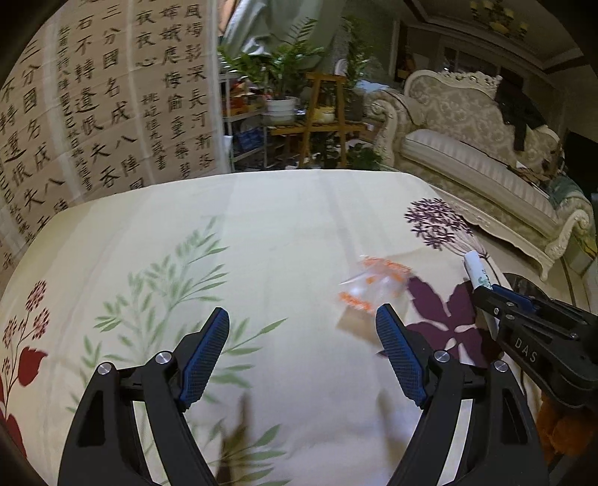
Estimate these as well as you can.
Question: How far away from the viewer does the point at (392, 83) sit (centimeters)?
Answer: Roughly 309.3 cm

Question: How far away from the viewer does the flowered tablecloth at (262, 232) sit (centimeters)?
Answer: Roughly 23.2 cm

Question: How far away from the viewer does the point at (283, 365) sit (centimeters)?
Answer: Roughly 13.8 cm

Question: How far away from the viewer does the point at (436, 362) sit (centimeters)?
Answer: Roughly 6.7 cm

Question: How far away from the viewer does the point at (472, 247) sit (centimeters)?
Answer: Roughly 22.3 cm

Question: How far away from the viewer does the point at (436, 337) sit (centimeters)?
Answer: Roughly 15.0 cm

